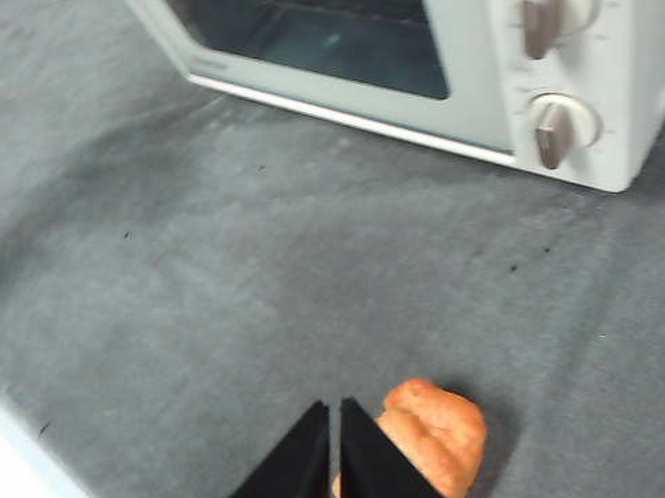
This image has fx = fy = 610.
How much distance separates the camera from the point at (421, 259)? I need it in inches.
15.5
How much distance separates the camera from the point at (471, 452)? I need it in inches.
11.6
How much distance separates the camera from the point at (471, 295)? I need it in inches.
14.5
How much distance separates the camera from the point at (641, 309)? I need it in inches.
13.0
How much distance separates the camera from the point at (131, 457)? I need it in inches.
15.4
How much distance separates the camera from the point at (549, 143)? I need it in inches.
12.0
